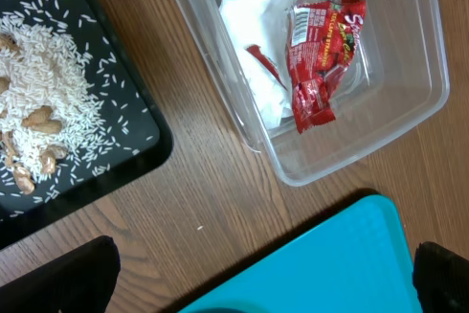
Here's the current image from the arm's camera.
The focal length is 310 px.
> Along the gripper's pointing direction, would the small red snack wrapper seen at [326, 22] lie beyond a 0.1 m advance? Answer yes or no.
Yes.
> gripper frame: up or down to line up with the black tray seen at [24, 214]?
down
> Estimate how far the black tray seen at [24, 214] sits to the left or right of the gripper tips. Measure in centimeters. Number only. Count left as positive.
21.7
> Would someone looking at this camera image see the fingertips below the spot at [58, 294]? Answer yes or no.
No.
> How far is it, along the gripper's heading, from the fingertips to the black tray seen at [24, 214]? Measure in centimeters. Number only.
14.8
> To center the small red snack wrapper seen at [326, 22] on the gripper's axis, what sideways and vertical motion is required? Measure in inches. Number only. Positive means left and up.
-2.0, 1.9
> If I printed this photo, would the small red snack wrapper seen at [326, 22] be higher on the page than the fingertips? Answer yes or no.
Yes.
